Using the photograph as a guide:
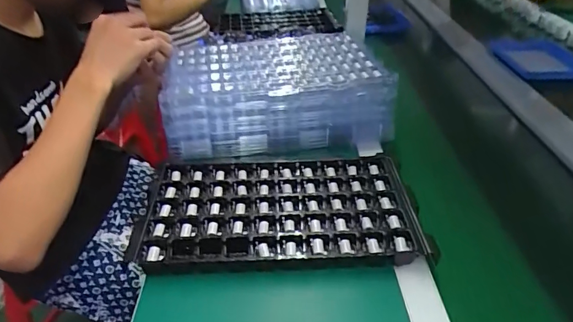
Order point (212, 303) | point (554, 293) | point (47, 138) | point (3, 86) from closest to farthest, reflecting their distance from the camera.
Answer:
1. point (212, 303)
2. point (47, 138)
3. point (3, 86)
4. point (554, 293)

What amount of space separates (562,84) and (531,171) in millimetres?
377

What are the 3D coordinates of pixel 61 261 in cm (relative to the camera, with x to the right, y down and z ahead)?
(-36.9, 16.4, 70.2)

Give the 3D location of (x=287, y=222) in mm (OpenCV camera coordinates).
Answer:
(2, 78, 543)

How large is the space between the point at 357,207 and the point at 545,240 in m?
1.059

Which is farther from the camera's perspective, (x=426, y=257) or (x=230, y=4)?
(x=230, y=4)

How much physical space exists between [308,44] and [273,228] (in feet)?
1.220

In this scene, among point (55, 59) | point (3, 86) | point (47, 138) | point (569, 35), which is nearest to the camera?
point (47, 138)

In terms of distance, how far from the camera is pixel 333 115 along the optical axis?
0.676m

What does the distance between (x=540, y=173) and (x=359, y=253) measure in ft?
3.511

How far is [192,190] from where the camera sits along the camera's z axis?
589mm

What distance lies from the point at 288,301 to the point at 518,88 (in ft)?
4.346

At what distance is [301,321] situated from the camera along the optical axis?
1.483 feet

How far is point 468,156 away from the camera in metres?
1.470

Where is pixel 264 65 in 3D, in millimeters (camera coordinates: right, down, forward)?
(-38, -160, 723)

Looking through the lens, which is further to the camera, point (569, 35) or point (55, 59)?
point (569, 35)

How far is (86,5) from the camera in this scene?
26.81 inches

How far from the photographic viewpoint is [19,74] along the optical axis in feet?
2.033

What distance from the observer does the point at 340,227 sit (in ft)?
1.765

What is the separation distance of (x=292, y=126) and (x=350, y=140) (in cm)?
9.7

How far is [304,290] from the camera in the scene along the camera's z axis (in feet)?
1.599

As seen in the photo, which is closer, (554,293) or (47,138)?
(47,138)

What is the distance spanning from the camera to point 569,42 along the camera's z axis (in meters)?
1.155
